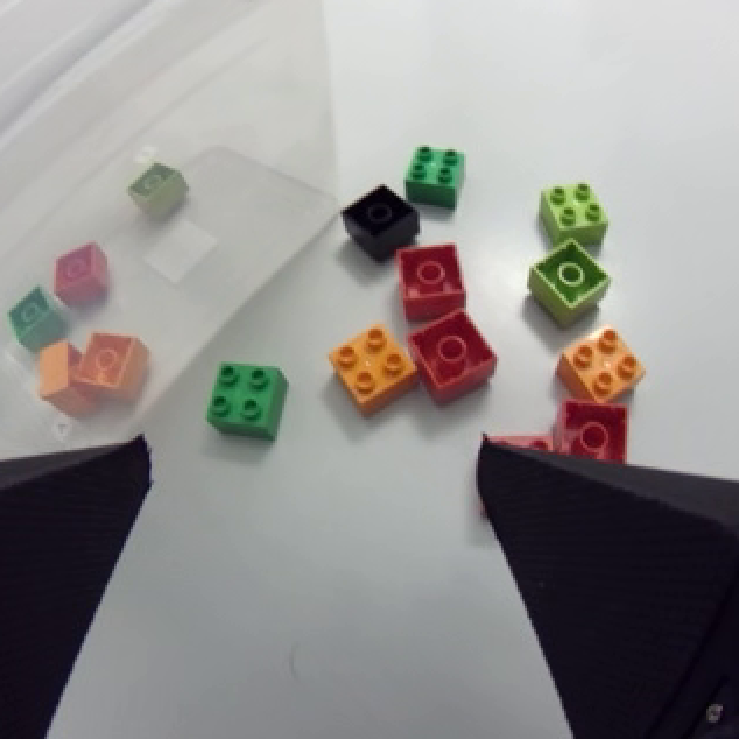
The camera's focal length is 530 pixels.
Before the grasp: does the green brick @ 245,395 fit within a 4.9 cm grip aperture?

Yep

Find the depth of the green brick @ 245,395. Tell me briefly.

25 cm or so.

